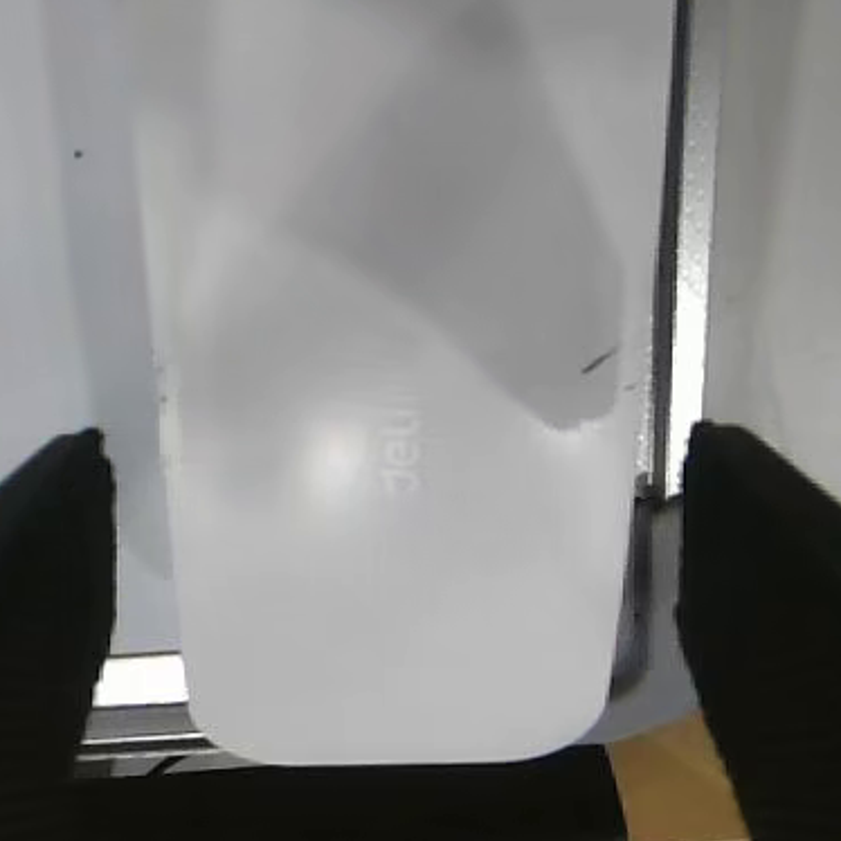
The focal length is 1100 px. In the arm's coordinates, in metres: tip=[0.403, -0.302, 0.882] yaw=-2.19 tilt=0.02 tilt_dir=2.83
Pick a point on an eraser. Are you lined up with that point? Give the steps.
Eraser: pixel (399, 300)
Spot straight below the gripper: (387, 366)
Error right in the image ≈ 0.002 m
Error up in the image ≈ 0.010 m
Image right, in the arm's axes = (cos(yaw), sin(yaw)) = (cos(-2.19), sin(-2.19)) = (-0.580, -0.814)
Image up, in the arm's axes = (-sin(yaw), cos(yaw)) = (0.814, -0.580)
Move = error right × image right + error up × image up = 0.002 × (-0.580, -0.814) + 0.010 × (0.814, -0.580) = (0.007, -0.007) m
Target = tip + move = (0.403, -0.302) + (0.007, -0.007) = (0.410, -0.309) m
Length of the move = √(0.007² + (-0.007)²) = 0.010 m
Lined up (within 0.02 m)? 0.010 < 0.02, so yes
